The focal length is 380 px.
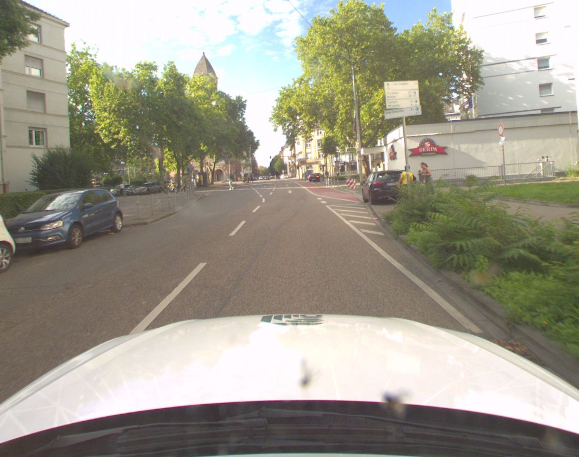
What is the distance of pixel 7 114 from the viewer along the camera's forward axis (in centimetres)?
2869

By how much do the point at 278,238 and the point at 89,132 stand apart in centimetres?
5413

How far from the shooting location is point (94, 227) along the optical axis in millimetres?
10379

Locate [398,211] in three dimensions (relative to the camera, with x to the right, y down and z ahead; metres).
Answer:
(2.73, -0.44, 9.48)

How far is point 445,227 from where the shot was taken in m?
5.87

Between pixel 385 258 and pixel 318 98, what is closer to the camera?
pixel 385 258

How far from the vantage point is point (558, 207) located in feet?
35.5

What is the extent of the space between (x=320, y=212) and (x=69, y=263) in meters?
8.90

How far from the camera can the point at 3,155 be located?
23810 millimetres

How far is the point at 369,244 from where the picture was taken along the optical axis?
8019mm

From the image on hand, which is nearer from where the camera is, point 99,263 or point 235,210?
point 99,263

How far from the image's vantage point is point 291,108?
39.4 metres

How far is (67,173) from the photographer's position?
2439cm

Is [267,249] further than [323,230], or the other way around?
[323,230]

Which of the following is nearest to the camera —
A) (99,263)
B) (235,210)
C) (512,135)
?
(99,263)

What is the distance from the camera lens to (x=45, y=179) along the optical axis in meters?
24.1

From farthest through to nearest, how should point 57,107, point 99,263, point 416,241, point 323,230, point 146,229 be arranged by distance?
1. point 57,107
2. point 146,229
3. point 323,230
4. point 99,263
5. point 416,241

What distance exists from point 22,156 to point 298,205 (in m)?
25.8

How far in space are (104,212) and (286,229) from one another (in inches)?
212

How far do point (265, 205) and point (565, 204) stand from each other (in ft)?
39.3

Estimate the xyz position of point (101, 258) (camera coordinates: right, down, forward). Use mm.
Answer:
(-3695, 564, 7516)

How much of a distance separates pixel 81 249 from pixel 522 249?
8866mm

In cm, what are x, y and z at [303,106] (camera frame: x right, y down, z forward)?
(126, -1129, 3398)
